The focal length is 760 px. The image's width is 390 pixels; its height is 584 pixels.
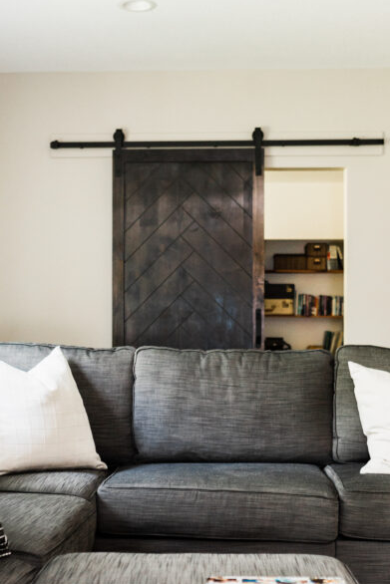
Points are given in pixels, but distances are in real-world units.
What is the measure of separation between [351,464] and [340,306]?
4477 millimetres

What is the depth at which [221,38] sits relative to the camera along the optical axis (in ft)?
15.4

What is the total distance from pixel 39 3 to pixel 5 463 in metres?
2.62

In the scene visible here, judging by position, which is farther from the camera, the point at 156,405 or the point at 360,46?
the point at 360,46

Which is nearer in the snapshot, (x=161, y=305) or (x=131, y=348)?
(x=131, y=348)

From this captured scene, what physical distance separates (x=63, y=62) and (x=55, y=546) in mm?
3817

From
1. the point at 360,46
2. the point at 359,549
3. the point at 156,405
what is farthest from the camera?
the point at 360,46

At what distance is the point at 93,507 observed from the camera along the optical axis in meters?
2.50

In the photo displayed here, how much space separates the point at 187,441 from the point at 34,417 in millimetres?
647

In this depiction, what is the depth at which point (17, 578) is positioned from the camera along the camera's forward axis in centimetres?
164

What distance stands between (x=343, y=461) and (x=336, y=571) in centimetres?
137

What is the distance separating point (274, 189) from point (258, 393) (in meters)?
4.77

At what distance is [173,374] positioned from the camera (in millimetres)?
3157

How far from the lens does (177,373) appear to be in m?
3.16

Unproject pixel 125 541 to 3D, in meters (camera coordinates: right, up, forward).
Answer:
(-0.24, -0.87, 2.58)

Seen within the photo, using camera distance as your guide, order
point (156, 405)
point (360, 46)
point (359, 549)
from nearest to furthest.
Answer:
point (359, 549)
point (156, 405)
point (360, 46)

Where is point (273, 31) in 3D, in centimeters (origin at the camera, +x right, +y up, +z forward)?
(46, 153, 456)

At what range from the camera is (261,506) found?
2532 millimetres

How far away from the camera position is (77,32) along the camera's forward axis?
455 cm

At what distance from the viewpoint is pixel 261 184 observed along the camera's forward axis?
5.17 meters

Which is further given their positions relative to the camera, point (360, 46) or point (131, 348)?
point (360, 46)

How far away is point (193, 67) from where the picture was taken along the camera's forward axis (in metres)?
5.17

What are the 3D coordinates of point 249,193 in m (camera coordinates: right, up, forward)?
(0.37, 0.66, 5.16)
